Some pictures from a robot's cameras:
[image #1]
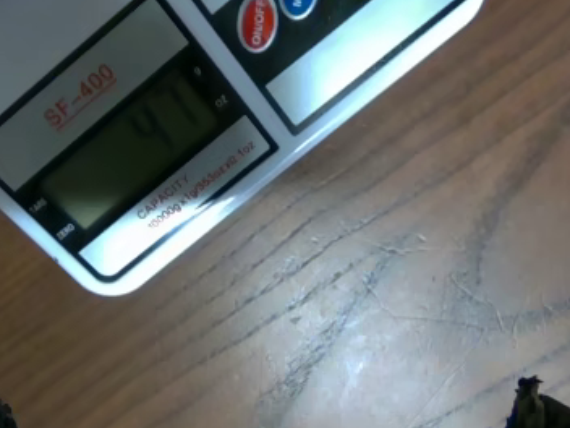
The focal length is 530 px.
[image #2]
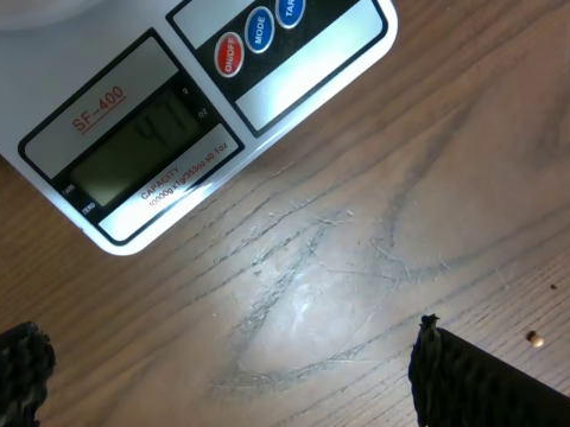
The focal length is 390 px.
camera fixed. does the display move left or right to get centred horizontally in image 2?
Right.
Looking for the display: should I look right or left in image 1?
Left.
